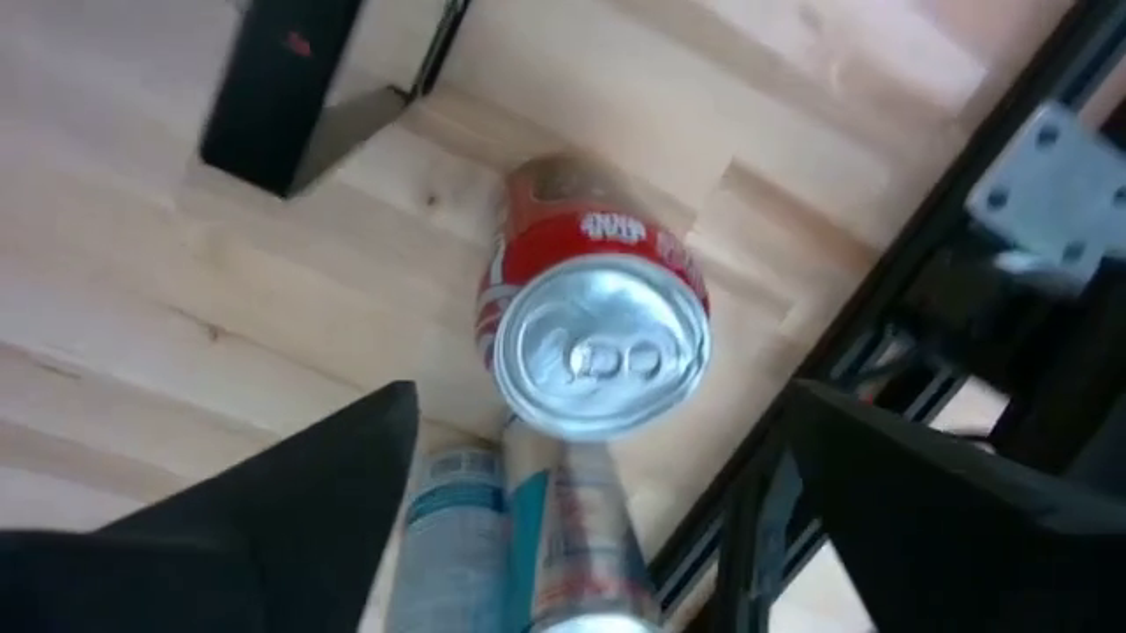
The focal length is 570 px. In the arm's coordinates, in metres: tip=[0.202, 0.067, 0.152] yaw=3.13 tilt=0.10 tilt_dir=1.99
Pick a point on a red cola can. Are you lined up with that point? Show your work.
Red cola can: at (599, 334)
Spot straight below the gripper: (597, 326)
Error right in the image ~ 0.000 m
Error up in the image ~ -0.002 m
Image right, in the arm's axes = (cos(yaw), sin(yaw)) = (cos(3.13), sin(3.13)) = (-1.000, 0.012)
Image up, in the arm's axes = (-sin(yaw), cos(yaw)) = (-0.012, -1.000)
Move = error right * image right + error up * image up = 0.000 * (-1.000, 0.012) + (-0.002) * (-0.012, -1.000) = (0.000, 0.002) m
New position = tip + move = (0.202, 0.067) + (0.000, 0.002) = (0.202, 0.069) m
Distance to move = sqrt(0.000**2 + 0.002**2) = 0.002 m
Lined up (within 0.02 m)? 0.002 < 0.02, so yes
